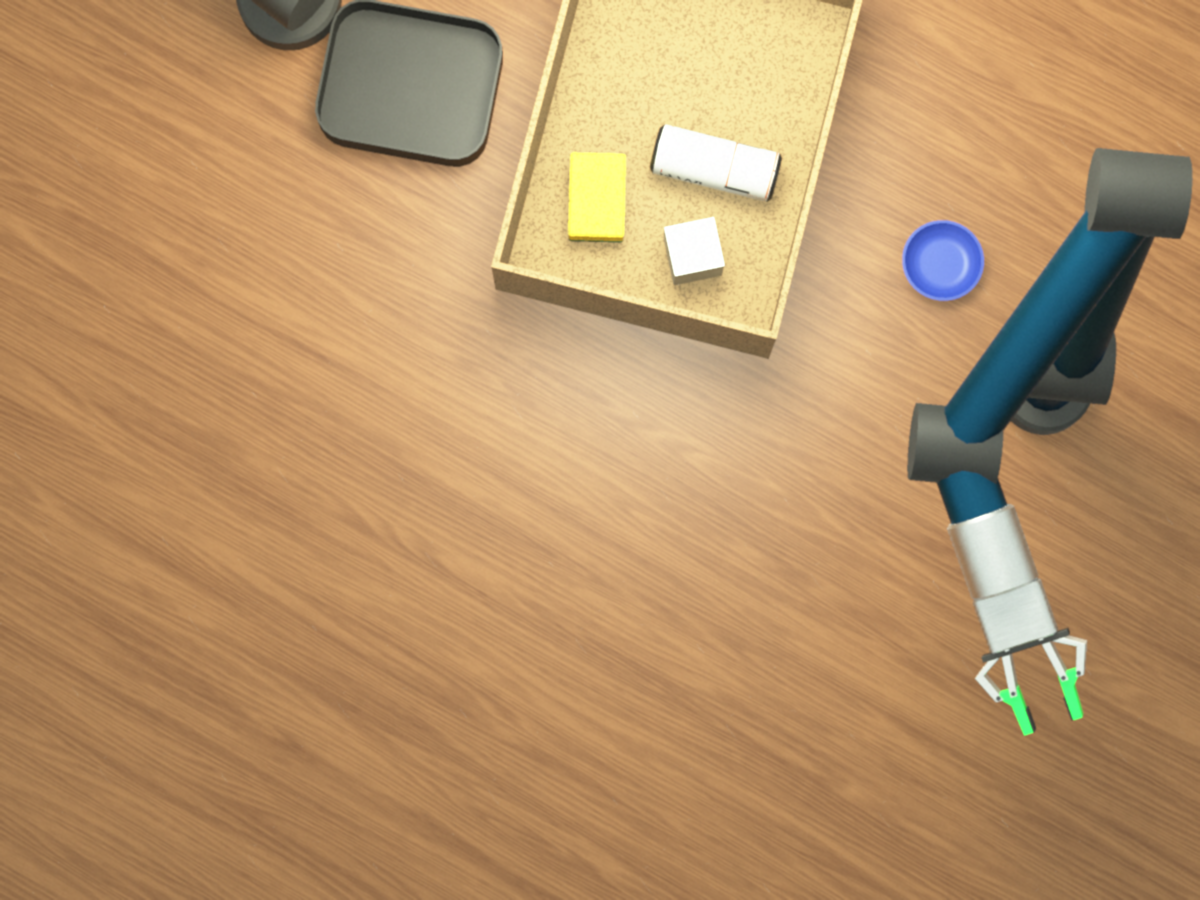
Q: If I drew a straight line from the sponge at (597, 197) to the can at (715, 163), how long would it be (m)? Leave out the unit.
A: 0.13
Q: Estimate the distance from the camera to the tray at (409, 82). (in m) Leave out the unit.
A: 2.93
Q: How much distance separates the camera from the sponge at (597, 197) (m)? Leave out the unit.
A: 2.88
Q: Say the depth of the bowl at (943, 260). (in m) Leave out the unit.
A: 2.90
Q: Is the can at (715, 163) less than 2m away from where the picture was taken?
A: no
